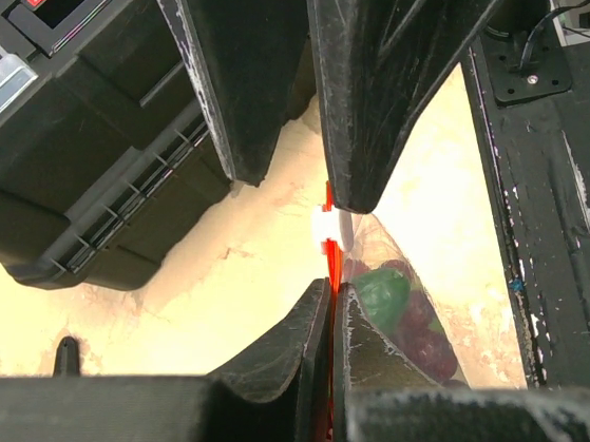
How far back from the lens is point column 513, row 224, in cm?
36.9cm
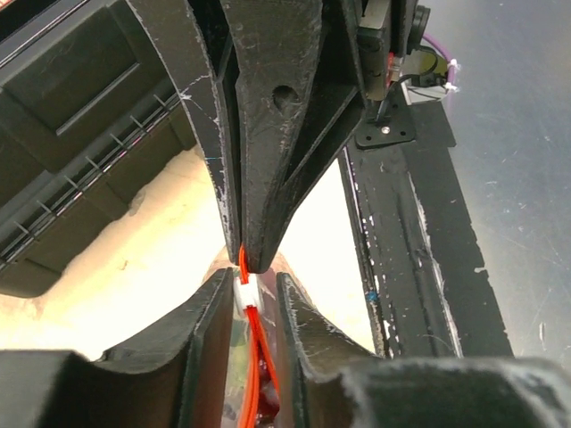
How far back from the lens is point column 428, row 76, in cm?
48.1cm
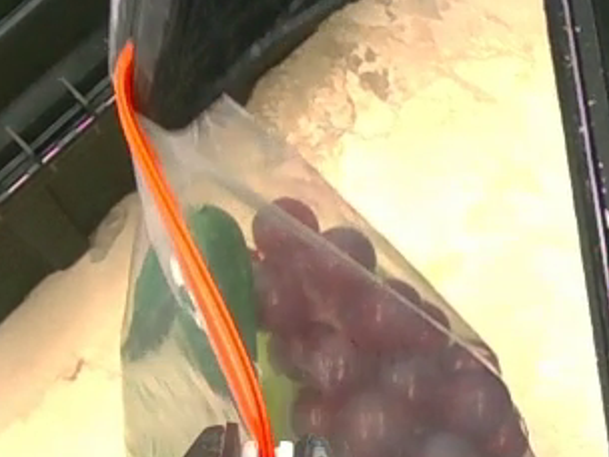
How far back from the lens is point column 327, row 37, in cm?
50.1cm
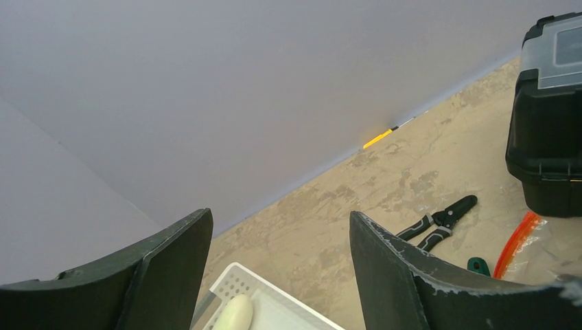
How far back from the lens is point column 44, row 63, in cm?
53.4cm
